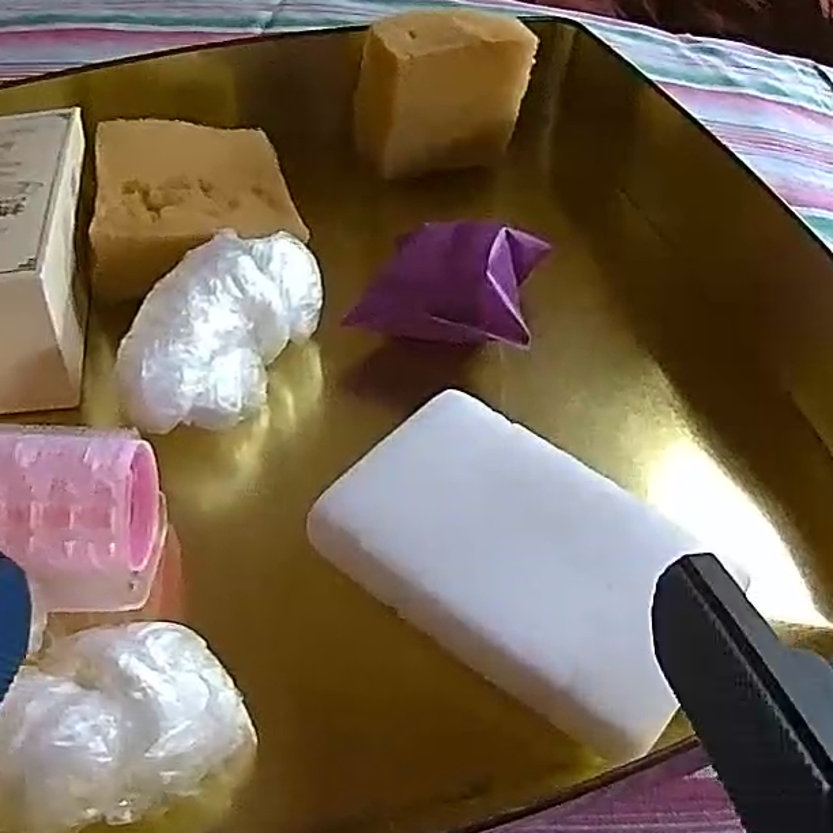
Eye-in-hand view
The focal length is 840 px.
Which side of centre would the gold tray located at [709, 355] appear on in a copy of this photo wrongly mirrored left-to-right once, left or right?
left
If the wrist turned the camera away from the gold tray located at [709, 355], would it be turning right or left?
left
